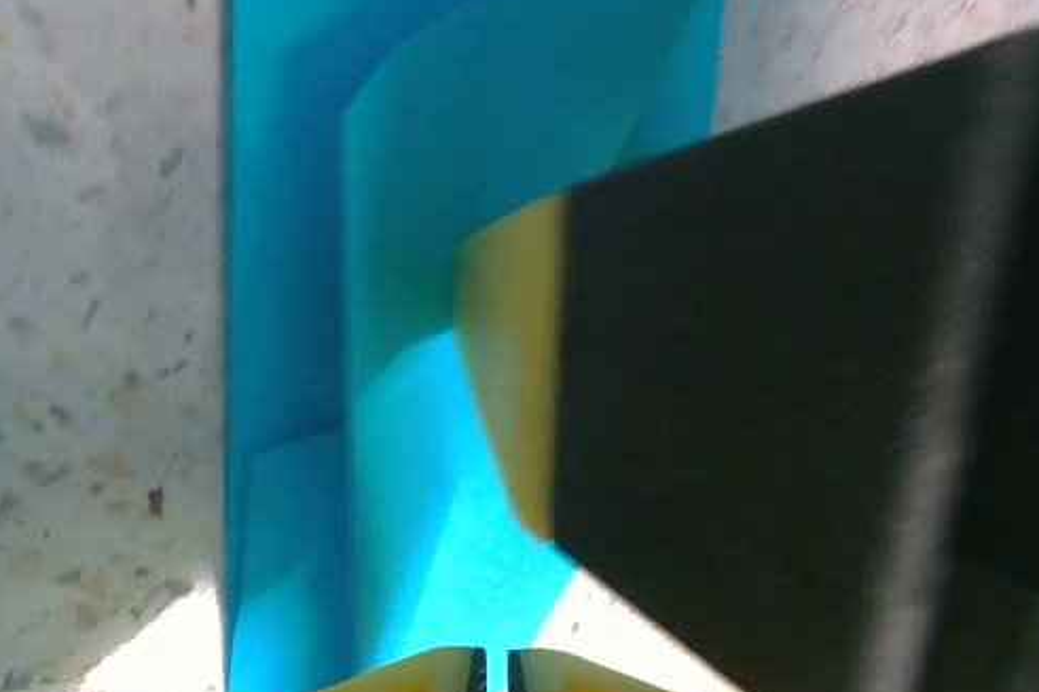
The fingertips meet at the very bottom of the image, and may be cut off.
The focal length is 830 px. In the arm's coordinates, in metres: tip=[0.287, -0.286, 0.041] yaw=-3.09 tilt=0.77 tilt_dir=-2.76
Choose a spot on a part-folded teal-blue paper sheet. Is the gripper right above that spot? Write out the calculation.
Part-folded teal-blue paper sheet: at (456, 47)
Going straight down, the gripper lands at: (346, 587)
Gap right in the image ≈ 0.020 m
Gap up in the image ≈ 0.072 m
Image right, in the arm's axes = (cos(yaw), sin(yaw)) = (cos(-3.09), sin(-3.09)) = (-0.999, -0.052)
Image up, in the arm's axes = (-sin(yaw), cos(yaw)) = (0.052, -0.999)
Move = gap right · image right + gap up · image up = 0.020 · (-0.999, -0.052) + 0.072 · (0.052, -0.999) = (-0.016, -0.073) m
Goal = tip + move = (0.287, -0.286) + (-0.016, -0.073) = (0.271, -0.359) m
Distance to move = √((-0.016)² + (-0.073)²) = 0.075 m
Lined up (within 0.02 m)? 0.075 ≥ 0.02, so no
